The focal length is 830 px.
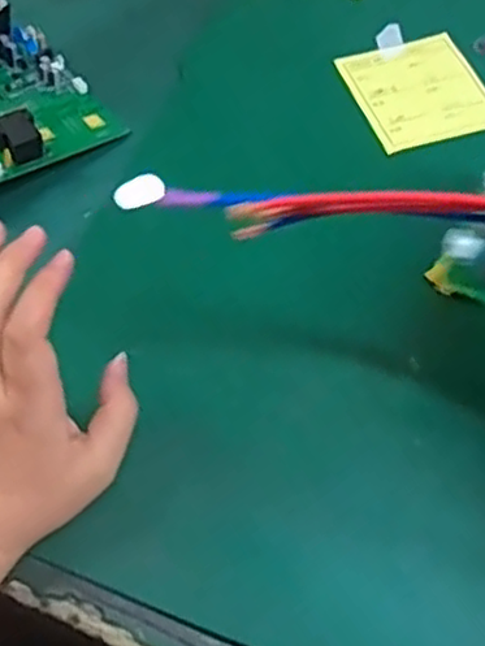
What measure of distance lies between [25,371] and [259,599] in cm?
18.1

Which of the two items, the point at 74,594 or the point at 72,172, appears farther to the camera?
the point at 72,172

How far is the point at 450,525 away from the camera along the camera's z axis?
1.477ft

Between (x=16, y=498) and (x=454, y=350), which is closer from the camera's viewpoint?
(x=16, y=498)

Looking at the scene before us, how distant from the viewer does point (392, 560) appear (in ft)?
1.48

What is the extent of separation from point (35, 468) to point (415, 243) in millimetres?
274

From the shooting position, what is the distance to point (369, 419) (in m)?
0.47

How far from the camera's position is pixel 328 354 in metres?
0.49

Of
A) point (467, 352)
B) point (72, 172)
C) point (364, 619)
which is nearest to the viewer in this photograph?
point (364, 619)

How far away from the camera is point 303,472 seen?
18.27 inches

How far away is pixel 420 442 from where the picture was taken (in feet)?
1.53

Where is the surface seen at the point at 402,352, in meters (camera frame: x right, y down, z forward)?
(0.094, 0.017, 0.492)

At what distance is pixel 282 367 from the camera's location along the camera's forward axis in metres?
0.48

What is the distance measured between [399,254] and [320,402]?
0.383 feet

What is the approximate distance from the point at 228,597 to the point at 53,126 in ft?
1.12

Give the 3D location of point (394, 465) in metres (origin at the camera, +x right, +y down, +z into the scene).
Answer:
(0.084, 0.078, 0.462)

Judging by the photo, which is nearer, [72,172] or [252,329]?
[252,329]

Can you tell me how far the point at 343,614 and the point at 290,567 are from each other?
36 millimetres

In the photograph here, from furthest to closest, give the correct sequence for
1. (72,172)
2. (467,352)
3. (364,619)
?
(72,172), (467,352), (364,619)

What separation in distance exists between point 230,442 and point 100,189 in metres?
0.20

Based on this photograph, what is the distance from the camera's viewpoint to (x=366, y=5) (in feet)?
2.17

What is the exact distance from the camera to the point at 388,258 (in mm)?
522

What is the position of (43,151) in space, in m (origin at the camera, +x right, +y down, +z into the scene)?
(-0.138, -0.119, 0.566)
